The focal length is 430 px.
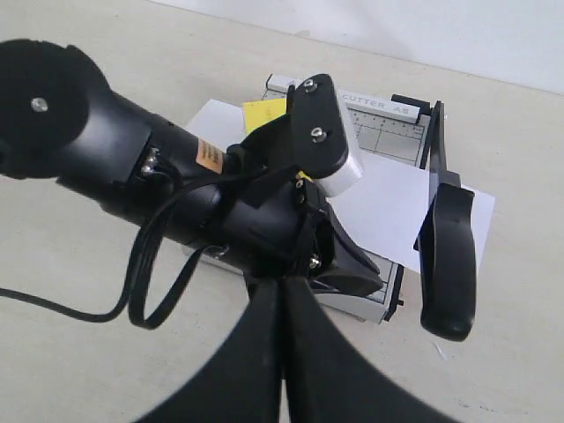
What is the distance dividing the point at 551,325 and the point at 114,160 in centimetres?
35.6

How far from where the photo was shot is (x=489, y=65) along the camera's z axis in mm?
535

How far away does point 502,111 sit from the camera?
509mm

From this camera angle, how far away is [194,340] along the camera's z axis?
1.150ft

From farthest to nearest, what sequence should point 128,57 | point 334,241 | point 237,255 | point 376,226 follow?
1. point 128,57
2. point 376,226
3. point 334,241
4. point 237,255

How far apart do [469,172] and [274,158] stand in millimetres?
314

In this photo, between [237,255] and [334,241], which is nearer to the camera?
[237,255]

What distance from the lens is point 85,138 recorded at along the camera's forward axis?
17.3 cm

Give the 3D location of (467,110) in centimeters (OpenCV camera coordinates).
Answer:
(21.9, -9.7, 51.2)

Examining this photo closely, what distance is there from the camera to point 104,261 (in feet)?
1.299

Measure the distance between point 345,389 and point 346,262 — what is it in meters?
0.188

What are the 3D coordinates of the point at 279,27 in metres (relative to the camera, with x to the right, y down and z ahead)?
(0.000, -0.234, 0.616)

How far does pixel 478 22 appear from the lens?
19.68 inches

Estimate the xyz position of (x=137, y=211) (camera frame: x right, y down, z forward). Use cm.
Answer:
(-6.5, 0.9, 19.8)

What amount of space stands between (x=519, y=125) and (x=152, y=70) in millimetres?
450

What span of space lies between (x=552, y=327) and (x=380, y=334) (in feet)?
0.454

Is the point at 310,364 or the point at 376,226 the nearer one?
the point at 310,364

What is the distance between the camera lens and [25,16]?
64.8 centimetres

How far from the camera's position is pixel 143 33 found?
0.618m

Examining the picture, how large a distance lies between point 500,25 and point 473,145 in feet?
0.467

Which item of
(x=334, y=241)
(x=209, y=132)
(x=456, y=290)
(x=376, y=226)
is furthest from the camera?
(x=209, y=132)

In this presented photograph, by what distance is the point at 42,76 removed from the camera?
0.164 meters

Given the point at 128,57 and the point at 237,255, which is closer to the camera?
the point at 237,255
